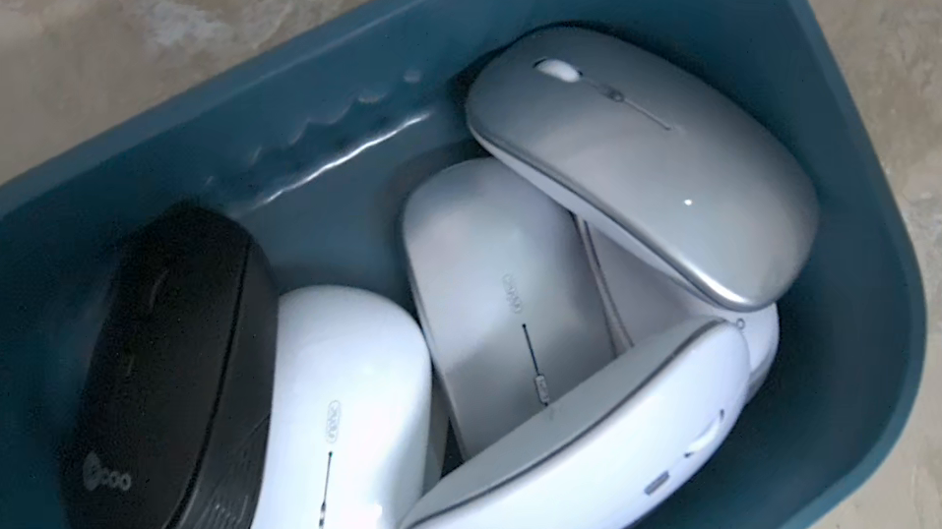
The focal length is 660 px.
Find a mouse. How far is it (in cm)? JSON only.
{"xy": [618, 135], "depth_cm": 18.4}
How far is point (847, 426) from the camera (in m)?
0.20
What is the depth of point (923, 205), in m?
0.27
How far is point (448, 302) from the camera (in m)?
0.20
